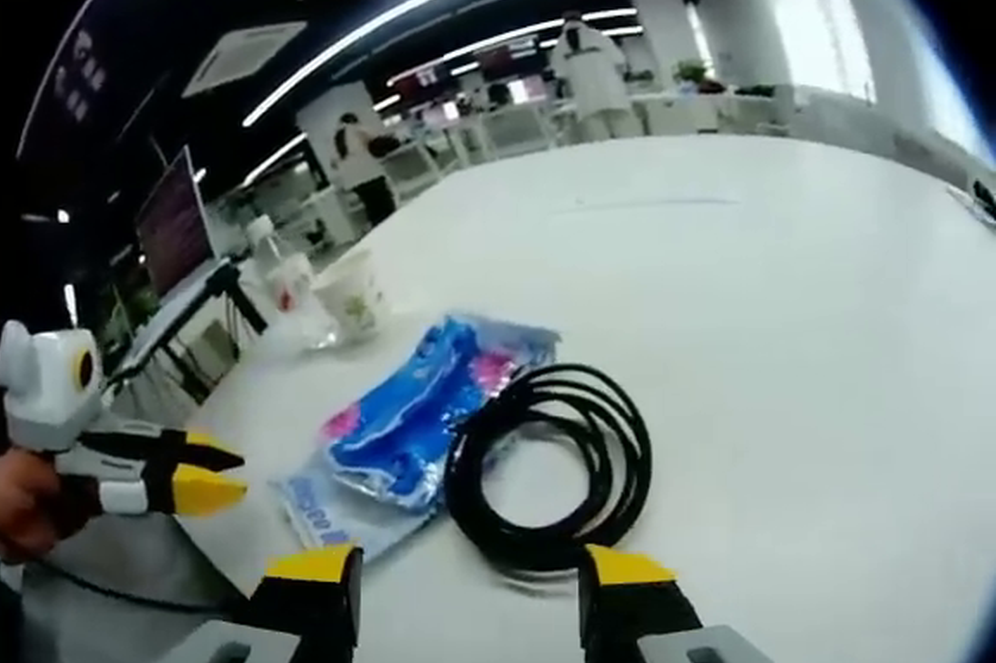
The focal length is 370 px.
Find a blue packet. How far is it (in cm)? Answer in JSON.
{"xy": [387, 442], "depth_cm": 21.8}
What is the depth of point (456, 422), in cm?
23.1
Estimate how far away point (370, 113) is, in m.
3.551
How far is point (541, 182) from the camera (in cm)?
64.8
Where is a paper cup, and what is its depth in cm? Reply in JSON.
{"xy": [349, 292], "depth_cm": 35.5}
